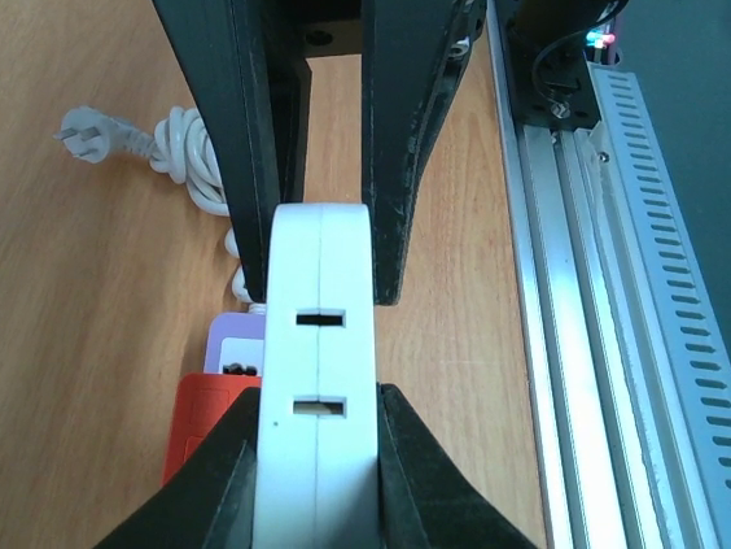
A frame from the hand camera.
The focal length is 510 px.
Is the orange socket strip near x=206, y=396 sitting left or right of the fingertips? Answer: left
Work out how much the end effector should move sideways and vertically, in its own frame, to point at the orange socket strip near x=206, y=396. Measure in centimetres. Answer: left 4.2 and down 6.2
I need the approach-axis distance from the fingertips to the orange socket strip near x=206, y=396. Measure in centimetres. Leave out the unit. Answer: 6.9
